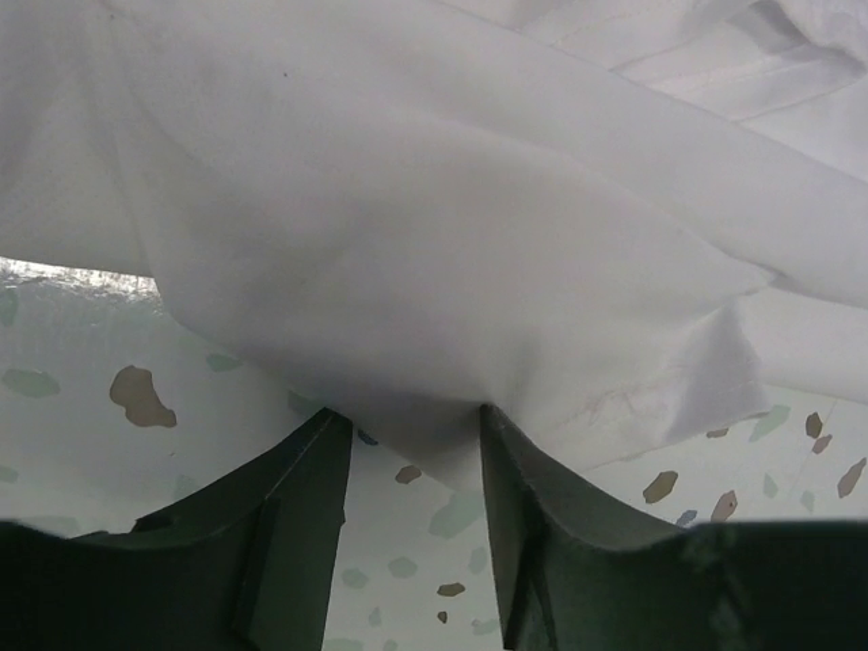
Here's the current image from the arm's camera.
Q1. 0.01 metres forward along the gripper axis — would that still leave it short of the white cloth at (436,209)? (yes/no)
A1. Yes

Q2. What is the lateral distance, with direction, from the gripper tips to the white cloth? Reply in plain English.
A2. To be in line with the white cloth, the fingertips should slide 0.007 metres right.

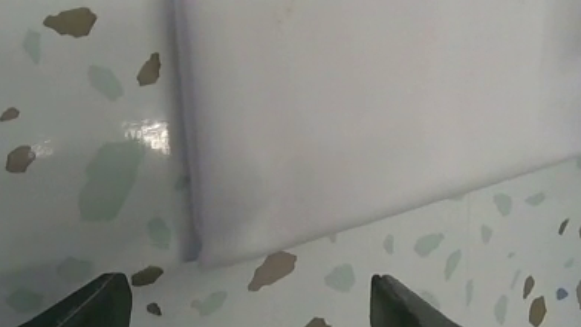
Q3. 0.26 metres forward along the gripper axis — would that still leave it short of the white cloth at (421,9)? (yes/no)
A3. No

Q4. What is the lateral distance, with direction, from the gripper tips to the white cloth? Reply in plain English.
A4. To be in line with the white cloth, the fingertips should slide 0.061 metres right.

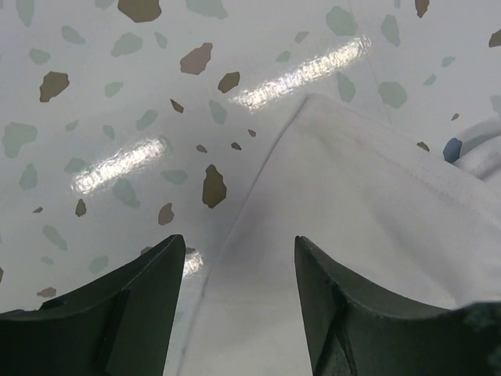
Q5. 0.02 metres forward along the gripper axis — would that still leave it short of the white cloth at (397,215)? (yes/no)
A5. Yes

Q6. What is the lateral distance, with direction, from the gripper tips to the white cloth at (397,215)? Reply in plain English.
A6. To be in line with the white cloth at (397,215), the fingertips should slide 0.098 metres right.

